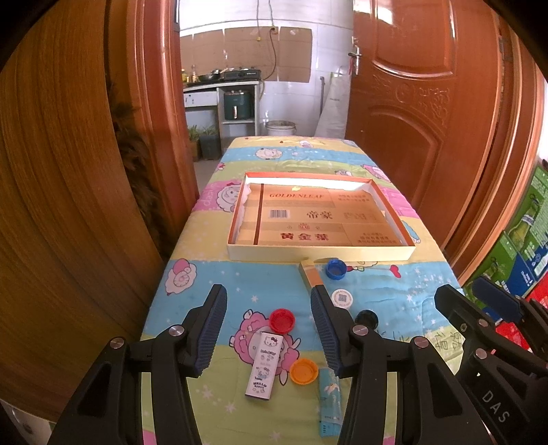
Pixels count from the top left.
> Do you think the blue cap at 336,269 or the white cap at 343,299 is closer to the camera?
the white cap
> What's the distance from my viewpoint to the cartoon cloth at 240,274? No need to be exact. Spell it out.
twenty-nine centimetres
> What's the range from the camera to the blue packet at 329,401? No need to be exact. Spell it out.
sixteen centimetres
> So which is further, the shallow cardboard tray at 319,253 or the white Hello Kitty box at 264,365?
the shallow cardboard tray
